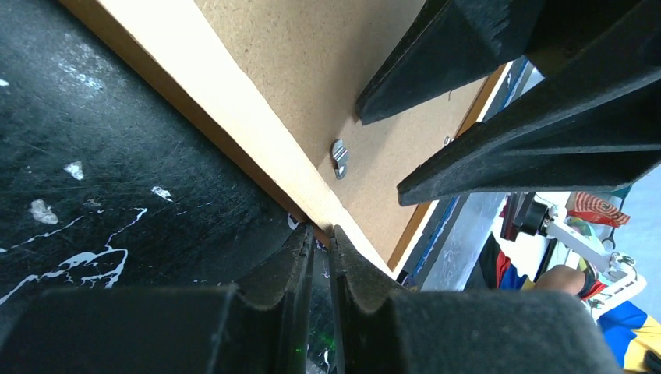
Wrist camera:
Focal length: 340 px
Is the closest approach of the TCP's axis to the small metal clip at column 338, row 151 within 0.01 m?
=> Nope.
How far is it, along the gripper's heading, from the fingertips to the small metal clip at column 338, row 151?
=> 2.4 cm ahead.
